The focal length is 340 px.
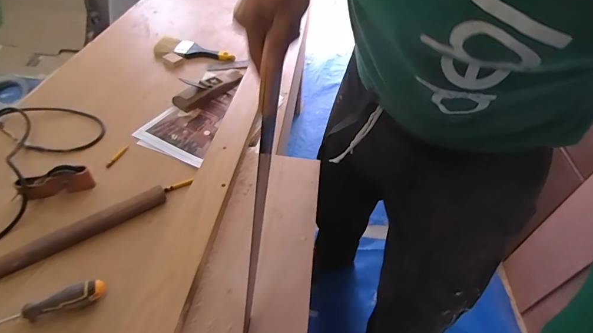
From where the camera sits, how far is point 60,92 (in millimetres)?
823

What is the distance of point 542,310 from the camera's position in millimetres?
1026

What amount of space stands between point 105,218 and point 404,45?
55.7cm

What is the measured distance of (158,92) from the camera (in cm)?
86.2

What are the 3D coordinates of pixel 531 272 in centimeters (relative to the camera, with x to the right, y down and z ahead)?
(81.1, 36.5, 112.1)

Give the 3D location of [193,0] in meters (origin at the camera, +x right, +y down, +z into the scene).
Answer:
(-0.394, -0.641, 1.299)

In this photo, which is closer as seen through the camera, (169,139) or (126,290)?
(126,290)

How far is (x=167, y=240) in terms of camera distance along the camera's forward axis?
0.558m

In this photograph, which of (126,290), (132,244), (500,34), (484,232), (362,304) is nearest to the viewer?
(500,34)

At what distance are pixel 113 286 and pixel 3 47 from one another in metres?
2.234

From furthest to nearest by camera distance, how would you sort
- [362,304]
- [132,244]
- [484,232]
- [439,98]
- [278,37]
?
[362,304], [132,244], [484,232], [278,37], [439,98]

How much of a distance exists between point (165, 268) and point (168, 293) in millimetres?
42

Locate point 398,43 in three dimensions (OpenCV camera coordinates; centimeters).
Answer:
(8.1, -9.8, 25.7)

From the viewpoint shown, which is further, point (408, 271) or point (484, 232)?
point (408, 271)

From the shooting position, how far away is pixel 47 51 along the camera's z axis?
197.3cm

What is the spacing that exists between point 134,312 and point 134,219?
0.176 metres

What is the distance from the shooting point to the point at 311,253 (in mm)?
566

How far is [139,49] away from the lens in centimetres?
99.4

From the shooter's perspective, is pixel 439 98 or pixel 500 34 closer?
pixel 500 34

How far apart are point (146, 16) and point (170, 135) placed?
0.623 metres

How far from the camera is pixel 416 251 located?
503mm

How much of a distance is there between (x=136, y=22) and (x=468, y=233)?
3.736ft

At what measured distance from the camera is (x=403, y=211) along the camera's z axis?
0.519 meters
